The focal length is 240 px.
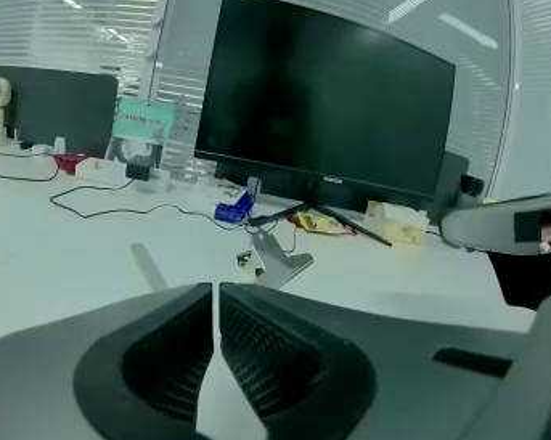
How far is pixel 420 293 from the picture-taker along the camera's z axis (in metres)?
0.39

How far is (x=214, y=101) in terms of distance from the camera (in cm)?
42.5

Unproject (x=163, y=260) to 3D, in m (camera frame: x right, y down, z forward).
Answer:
(-0.141, 0.057, 0.293)

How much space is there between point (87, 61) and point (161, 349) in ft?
2.60

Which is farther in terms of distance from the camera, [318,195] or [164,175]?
[318,195]

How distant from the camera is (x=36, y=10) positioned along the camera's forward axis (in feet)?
1.13

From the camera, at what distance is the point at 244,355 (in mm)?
99

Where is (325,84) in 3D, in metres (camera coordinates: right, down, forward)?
(0.114, -0.272, 0.457)

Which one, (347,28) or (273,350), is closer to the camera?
(273,350)

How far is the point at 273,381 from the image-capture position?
0.09m

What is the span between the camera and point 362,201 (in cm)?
70.7

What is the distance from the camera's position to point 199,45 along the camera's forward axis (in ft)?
1.66

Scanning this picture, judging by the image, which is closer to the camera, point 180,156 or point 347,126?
point 347,126

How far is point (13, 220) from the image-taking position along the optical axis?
0.22 meters

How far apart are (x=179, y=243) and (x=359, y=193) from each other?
526 millimetres

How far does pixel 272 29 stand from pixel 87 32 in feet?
1.84

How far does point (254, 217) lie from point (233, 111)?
0.714 ft
